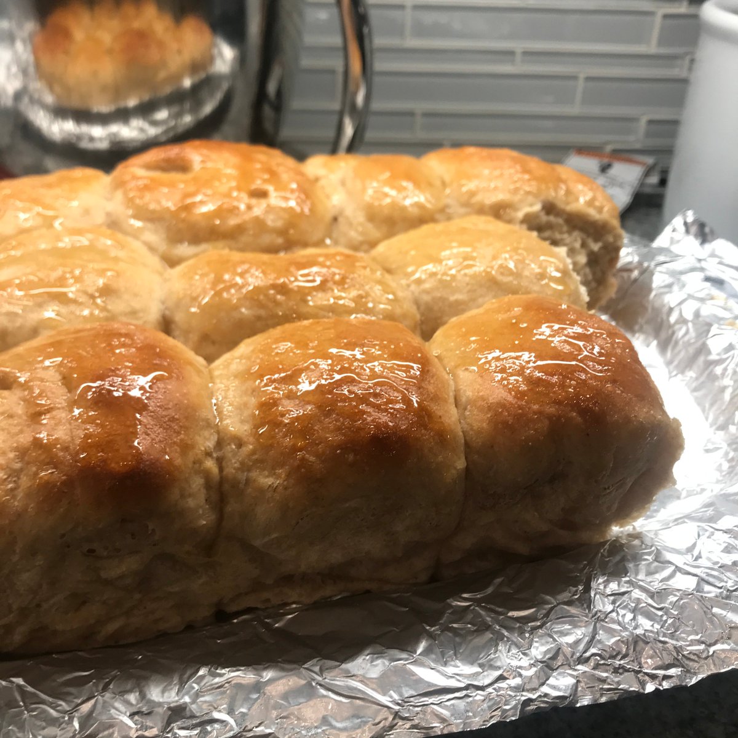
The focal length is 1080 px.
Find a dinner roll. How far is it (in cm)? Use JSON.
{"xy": [335, 457], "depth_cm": 26.6}
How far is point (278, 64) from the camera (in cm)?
37.3
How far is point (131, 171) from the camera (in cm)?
32.6
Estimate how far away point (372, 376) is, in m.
0.28
